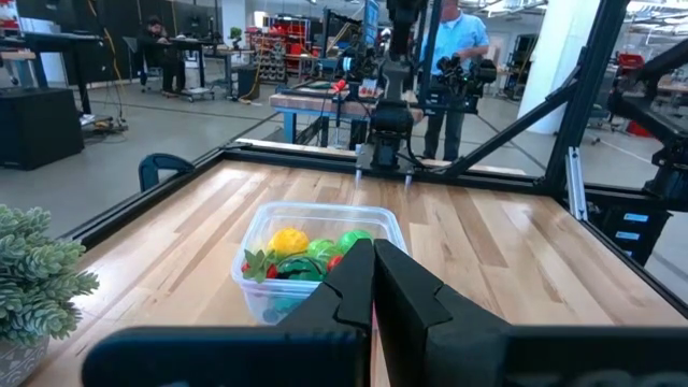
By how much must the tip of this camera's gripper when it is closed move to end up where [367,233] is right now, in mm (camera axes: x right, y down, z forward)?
(15, 26, 317)

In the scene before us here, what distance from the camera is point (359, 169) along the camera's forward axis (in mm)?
752

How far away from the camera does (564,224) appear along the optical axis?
0.62m

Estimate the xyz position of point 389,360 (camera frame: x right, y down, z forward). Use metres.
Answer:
(0.010, 0.040, 0.084)

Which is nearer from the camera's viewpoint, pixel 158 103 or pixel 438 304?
pixel 438 304

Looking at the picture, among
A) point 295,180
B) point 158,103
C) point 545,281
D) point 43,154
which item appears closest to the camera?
point 545,281

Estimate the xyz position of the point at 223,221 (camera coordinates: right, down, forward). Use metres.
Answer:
(-0.187, 0.037, 0.526)

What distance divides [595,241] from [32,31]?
4.47m

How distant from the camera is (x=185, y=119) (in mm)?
4391

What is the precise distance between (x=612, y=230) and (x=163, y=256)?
0.86 metres

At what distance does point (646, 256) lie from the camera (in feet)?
2.52

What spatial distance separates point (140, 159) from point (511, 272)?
3256mm

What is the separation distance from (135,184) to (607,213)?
2.76 meters

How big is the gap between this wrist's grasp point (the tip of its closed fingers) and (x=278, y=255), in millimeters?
293

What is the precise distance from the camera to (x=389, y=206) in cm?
62.9

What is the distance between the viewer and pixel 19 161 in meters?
2.61

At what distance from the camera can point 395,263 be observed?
86mm

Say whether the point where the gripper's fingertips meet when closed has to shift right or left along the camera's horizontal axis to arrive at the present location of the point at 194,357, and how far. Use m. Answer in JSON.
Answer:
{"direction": "left", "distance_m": 0.026}

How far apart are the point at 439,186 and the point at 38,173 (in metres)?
3.10

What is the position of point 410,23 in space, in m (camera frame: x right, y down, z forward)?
(0.111, -0.304, 0.605)

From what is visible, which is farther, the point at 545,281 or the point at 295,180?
the point at 295,180

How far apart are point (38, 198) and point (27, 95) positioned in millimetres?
923

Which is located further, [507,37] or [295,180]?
[507,37]

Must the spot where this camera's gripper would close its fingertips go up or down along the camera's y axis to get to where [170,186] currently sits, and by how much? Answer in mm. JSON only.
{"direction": "up", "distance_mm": 38}

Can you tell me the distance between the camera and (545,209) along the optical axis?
0.68 m

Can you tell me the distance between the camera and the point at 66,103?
2.87 m

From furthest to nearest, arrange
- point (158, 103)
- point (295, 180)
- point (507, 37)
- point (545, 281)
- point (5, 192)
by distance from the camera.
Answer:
point (158, 103) → point (507, 37) → point (5, 192) → point (295, 180) → point (545, 281)
